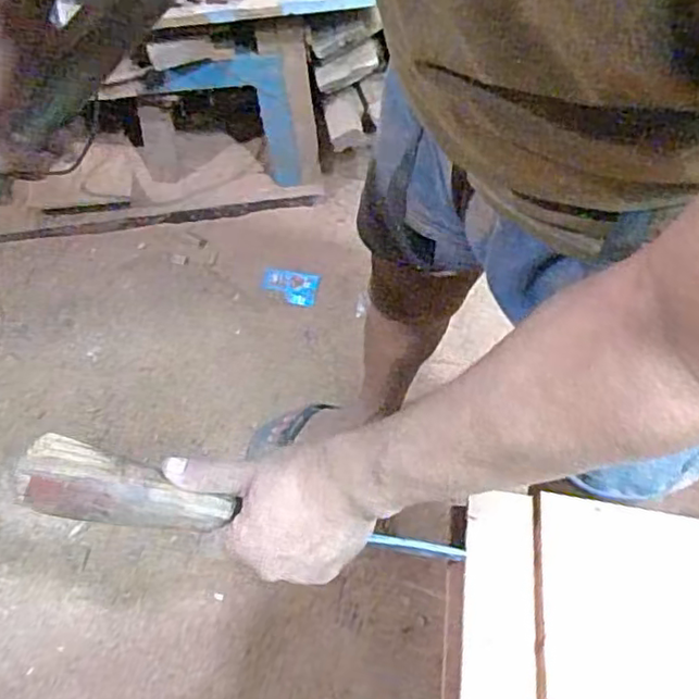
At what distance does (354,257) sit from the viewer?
4.814ft

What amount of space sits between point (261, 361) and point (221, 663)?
0.523 m

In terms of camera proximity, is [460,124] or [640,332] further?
[460,124]

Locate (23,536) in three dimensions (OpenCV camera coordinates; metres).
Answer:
(-0.550, 0.310, 1.178)

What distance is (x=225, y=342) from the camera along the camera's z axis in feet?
4.508

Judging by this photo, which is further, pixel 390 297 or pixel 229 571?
pixel 229 571

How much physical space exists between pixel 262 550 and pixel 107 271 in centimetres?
113.9

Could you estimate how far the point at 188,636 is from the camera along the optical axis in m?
1.129

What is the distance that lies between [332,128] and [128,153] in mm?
446

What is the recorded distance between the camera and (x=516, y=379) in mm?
341

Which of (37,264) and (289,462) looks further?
(37,264)

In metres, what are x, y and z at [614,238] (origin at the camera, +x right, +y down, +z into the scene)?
(0.164, -0.070, 0.422)

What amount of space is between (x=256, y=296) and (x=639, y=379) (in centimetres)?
119.3

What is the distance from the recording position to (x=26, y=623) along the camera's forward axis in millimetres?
1119

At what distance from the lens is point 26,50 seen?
0.441 m

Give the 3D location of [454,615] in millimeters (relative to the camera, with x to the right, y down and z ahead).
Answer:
(78, 195, 533)

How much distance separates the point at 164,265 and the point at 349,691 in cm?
87.7

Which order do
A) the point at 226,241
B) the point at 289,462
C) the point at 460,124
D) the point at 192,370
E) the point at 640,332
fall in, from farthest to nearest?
the point at 226,241 > the point at 192,370 > the point at 289,462 > the point at 460,124 > the point at 640,332

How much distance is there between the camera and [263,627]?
1.132 meters

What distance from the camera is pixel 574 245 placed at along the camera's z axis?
478mm

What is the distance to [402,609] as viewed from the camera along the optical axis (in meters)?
1.157

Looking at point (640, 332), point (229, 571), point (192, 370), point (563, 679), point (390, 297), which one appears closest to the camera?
point (640, 332)

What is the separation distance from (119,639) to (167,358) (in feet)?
1.613
